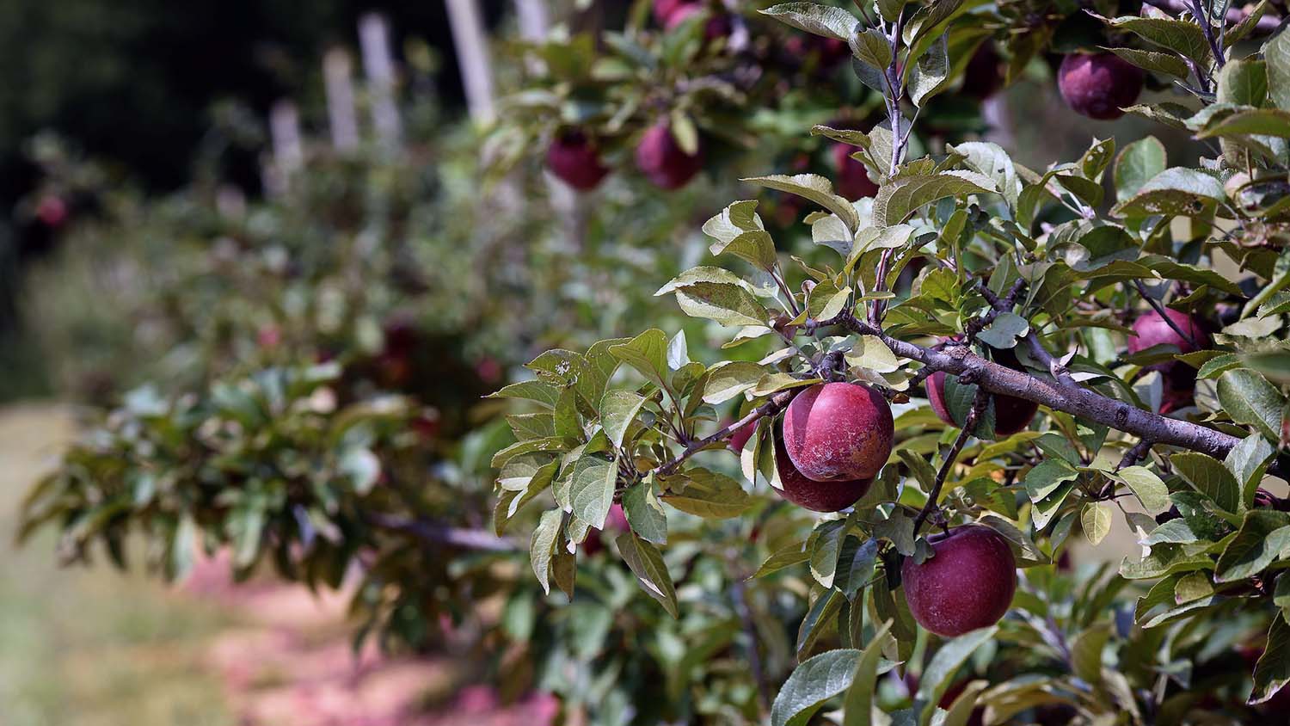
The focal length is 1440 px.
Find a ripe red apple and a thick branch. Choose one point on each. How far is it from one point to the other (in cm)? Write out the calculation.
Ripe red apple: pixel (961, 581), depth ~ 101.0 cm
Thick branch: pixel (1055, 393), depth ~ 98.2 cm
Difference in the image plane ~ 14.4 cm
Depth difference = 101.0 - 98.2 = 2.8 cm
Total distance = sqrt(difference in the image plane**2 + depth difference**2) = sqrt(14.4**2 + 2.8**2) = 14.7 cm
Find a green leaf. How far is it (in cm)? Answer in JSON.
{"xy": [925, 193], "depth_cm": 97.0}
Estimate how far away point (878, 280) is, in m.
1.01
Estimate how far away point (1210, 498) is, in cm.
99.6
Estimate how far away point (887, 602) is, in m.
1.08
